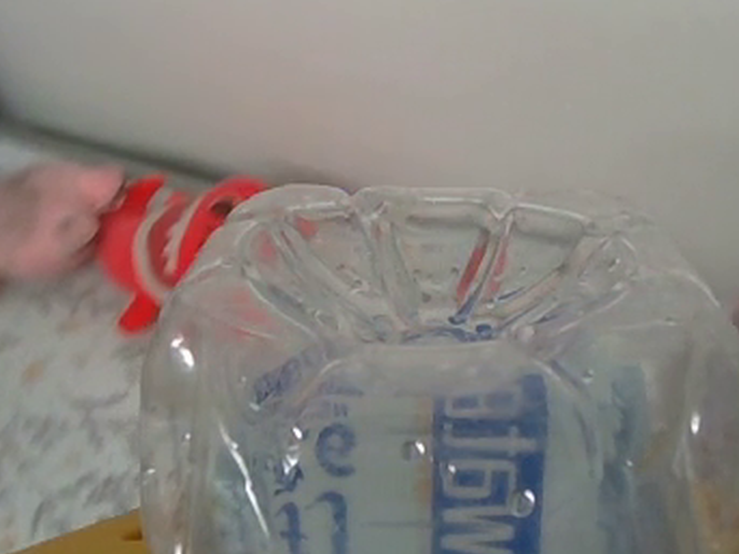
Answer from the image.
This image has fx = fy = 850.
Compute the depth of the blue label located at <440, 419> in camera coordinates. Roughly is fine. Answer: 6 cm
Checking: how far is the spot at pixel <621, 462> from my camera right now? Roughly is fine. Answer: 7 cm
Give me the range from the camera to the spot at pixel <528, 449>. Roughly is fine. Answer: 6 cm
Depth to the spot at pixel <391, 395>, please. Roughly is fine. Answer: 7 cm
